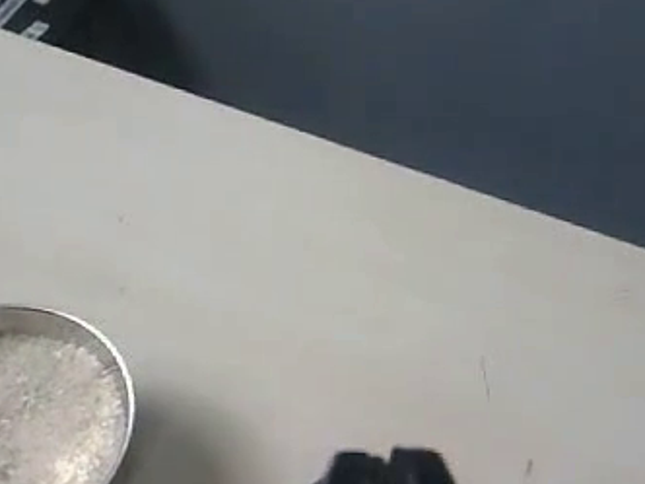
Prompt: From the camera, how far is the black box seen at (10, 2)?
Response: ~95.6 cm

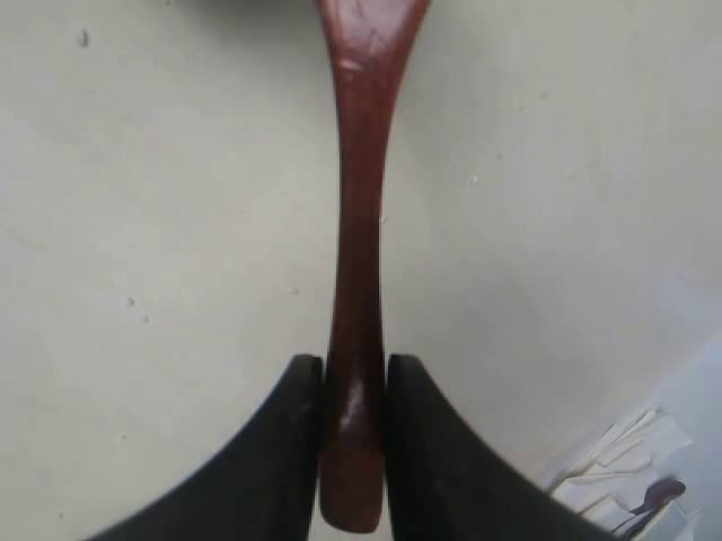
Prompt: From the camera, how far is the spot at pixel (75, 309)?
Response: ~21.0 cm

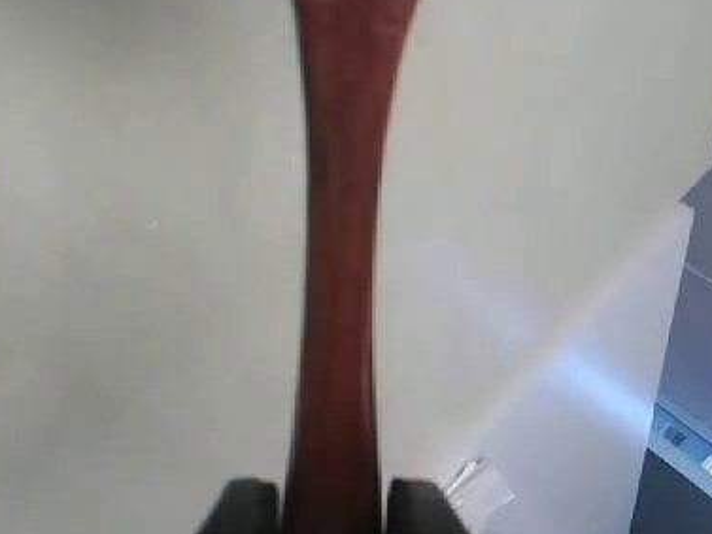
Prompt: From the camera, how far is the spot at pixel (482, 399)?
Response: ~52.6 cm

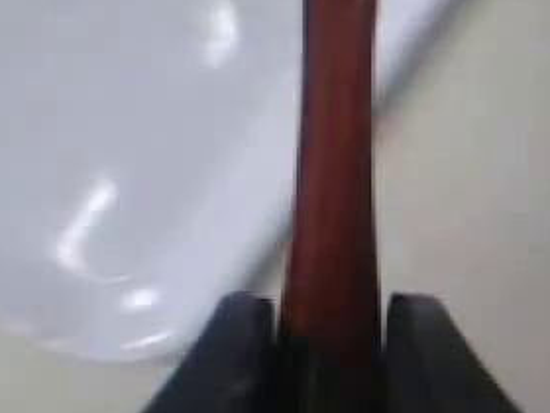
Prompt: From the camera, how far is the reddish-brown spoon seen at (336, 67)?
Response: ~10.0 cm

